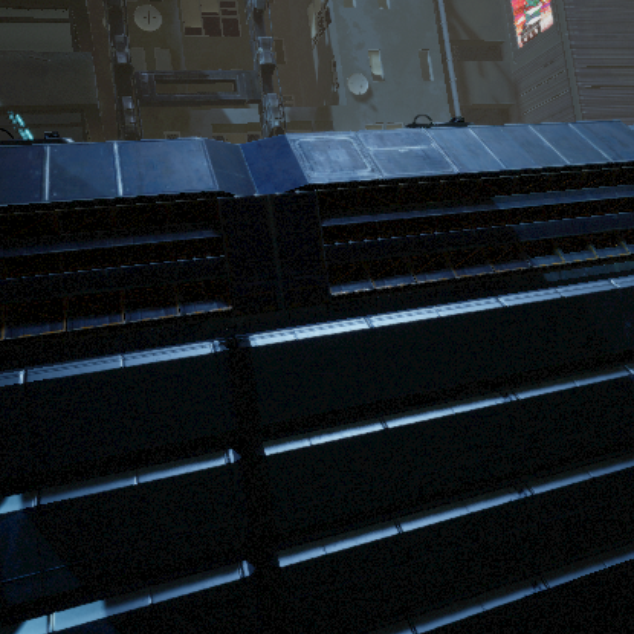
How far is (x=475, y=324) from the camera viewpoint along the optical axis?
508 cm

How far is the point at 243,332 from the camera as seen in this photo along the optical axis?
15.4ft

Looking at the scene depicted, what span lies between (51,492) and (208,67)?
1811cm

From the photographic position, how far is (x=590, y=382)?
558cm

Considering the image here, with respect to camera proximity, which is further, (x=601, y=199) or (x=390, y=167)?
(x=601, y=199)

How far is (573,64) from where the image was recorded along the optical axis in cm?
2020

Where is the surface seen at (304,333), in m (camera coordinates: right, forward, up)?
(-0.13, 4.49, -0.14)

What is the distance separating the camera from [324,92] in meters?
20.0

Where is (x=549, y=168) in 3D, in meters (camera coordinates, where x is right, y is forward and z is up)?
(2.78, 6.10, 1.82)

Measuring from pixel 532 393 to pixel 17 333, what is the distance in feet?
16.3

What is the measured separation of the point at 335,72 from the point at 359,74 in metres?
1.28

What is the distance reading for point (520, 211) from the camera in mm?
6145

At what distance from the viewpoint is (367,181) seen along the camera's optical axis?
5251 mm

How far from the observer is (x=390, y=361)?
4.76m

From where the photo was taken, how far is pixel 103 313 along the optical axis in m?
4.29

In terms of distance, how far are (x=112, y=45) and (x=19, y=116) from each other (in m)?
3.55

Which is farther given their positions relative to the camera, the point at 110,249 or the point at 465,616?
the point at 465,616

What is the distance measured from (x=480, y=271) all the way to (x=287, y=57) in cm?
2058

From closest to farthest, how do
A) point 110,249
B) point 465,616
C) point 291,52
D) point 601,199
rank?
point 110,249 < point 465,616 < point 601,199 < point 291,52

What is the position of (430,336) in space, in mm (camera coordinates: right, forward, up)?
(1069, 4903, -170)

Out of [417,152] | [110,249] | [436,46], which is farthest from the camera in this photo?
[436,46]

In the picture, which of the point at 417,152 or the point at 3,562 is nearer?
the point at 3,562

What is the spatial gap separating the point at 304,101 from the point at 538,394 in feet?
66.4
